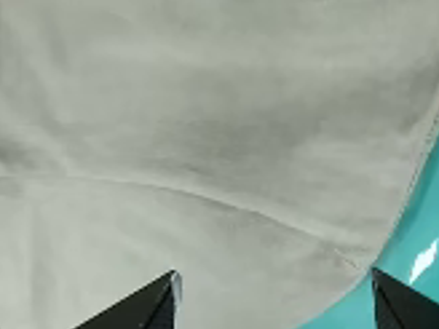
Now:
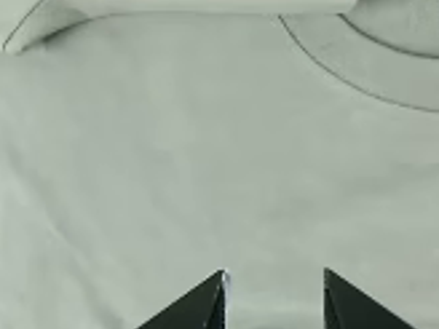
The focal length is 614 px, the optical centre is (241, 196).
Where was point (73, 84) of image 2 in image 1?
out of view
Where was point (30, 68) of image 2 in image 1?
out of view
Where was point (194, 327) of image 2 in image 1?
on the gripper
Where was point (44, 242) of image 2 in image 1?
out of view
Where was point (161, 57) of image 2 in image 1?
out of view
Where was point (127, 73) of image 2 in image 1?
out of view
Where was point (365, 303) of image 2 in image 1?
on the gripper
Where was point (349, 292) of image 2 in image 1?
on the gripper
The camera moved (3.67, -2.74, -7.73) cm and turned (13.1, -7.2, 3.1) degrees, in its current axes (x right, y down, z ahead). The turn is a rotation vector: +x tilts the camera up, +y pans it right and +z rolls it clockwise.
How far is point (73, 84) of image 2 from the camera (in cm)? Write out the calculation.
Same point in image 1: out of view, so can't triangulate
Depth by eye ≈ 36.9 cm
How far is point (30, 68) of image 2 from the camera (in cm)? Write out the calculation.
Same point in image 1: out of view, so can't triangulate
Depth by eye ≈ 37.7 cm
